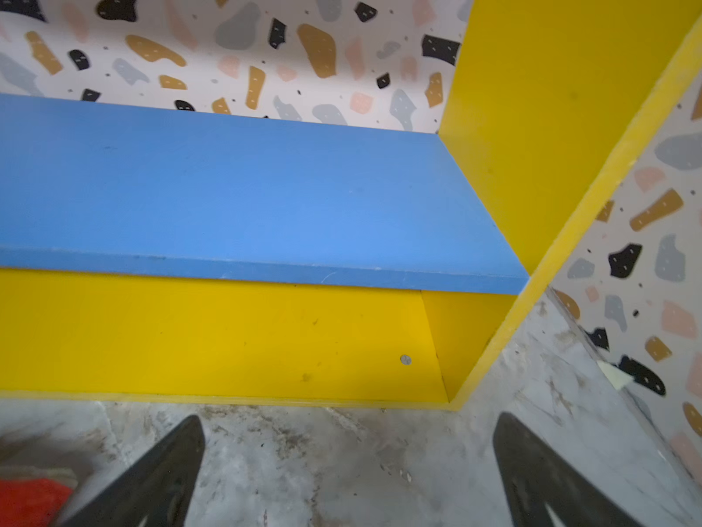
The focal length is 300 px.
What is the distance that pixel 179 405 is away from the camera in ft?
0.757

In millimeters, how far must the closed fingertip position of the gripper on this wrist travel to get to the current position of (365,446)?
151

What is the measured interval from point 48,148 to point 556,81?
0.315 m

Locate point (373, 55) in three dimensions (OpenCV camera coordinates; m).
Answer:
(0.030, -0.255, 0.386)

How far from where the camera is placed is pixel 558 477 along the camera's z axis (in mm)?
68

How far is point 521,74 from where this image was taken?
0.551 feet

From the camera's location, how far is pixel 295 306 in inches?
11.64

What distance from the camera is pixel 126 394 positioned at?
22.4 centimetres

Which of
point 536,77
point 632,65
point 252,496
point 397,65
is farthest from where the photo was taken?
point 397,65

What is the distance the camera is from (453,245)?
0.168m

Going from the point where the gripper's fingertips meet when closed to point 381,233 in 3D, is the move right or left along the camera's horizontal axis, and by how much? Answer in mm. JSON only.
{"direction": "right", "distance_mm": 19}

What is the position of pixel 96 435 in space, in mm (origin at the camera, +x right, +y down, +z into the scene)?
(-182, 115, 211)

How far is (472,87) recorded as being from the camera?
0.748 ft

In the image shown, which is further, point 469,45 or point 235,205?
point 469,45

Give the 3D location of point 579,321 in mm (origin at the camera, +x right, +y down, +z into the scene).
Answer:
(305, 72, 395)

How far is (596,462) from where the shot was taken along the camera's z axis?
22.9cm

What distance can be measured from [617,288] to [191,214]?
17.55 inches

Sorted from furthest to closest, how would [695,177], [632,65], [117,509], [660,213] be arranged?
[660,213] → [695,177] → [632,65] → [117,509]

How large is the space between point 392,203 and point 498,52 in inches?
4.56

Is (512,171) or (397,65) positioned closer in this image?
(512,171)

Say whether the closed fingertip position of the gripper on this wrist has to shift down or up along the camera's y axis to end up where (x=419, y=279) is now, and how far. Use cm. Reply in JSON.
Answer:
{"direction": "up", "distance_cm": 4.2}

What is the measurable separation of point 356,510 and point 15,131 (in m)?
0.353

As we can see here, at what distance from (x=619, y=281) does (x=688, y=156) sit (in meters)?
0.132

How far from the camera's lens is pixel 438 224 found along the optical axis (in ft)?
0.594

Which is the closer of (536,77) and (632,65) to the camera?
(632,65)

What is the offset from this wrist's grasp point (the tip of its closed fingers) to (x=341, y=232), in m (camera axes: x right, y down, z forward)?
(-0.004, -0.066, 0.072)

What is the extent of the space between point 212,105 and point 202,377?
34.8 cm
